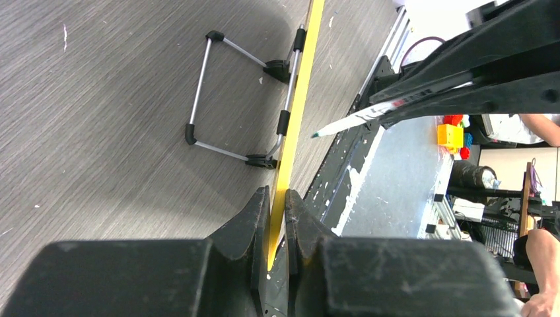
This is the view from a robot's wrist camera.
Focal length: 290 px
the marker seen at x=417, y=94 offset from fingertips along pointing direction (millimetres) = 90
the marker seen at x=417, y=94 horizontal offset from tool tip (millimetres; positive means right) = 104
